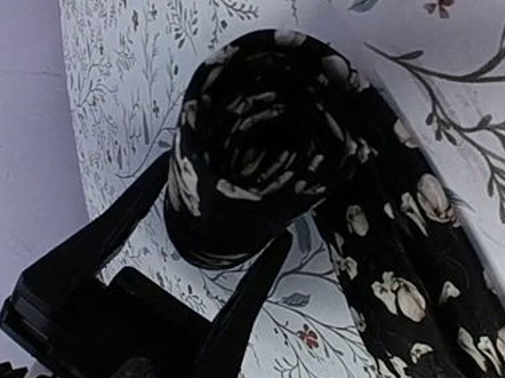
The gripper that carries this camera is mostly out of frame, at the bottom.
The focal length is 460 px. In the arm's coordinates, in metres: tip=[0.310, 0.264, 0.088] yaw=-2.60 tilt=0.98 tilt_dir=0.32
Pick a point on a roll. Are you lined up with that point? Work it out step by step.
Roll: pixel (257, 140)
Where the gripper would land if lowered vertically: (469, 270)
Offset right in the image: about -0.066 m
Offset up in the image: about 0.035 m
Image right, in the arm's axes = (cos(yaw), sin(yaw)) = (cos(-2.60), sin(-2.60)) = (-0.857, -0.516)
Image up, in the arm's axes = (-sin(yaw), cos(yaw)) = (0.516, -0.857)
Move = offset right * image right + offset up * image up = -0.066 * (-0.857, -0.516) + 0.035 * (0.516, -0.857) = (0.075, 0.004) m
New position = tip + move = (0.310, 0.264) + (0.075, 0.004) = (0.385, 0.268) m
Length of the move = sqrt(0.075^2 + 0.004^2) = 0.075 m
Lined up (within 0.02 m)? 0.075 >= 0.02, so no
